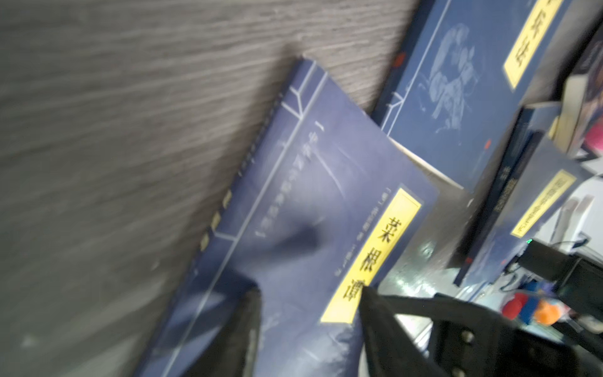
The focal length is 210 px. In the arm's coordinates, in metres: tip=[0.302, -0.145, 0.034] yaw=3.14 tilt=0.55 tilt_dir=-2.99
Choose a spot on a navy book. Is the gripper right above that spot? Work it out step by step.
Navy book: at (545, 177)
Going straight down, the gripper lands at: (294, 280)
Gap right in the image: about 0.335 m
Gap up in the image: about -0.011 m (measured parallel to the ground, though from here the point appears above the landing spot)
Image right, in the arm's axes = (cos(yaw), sin(yaw)) = (cos(3.14), sin(3.14)) = (-1.000, 0.002)
Image up, in the arm's axes = (-sin(yaw), cos(yaw)) = (-0.002, -1.000)
Move = gap right * image right + gap up * image up = 0.335 * (-1.000, 0.002) + (-0.011) * (-0.002, -1.000) = (-0.335, 0.012) m
New position = tip + move = (0.302, -0.145) + (-0.335, 0.012) = (-0.033, -0.133) m
Distance to move = sqrt((-0.335)^2 + 0.012^2) = 0.335 m
Lined up (within 0.02 m)? 0.335 >= 0.02, so no
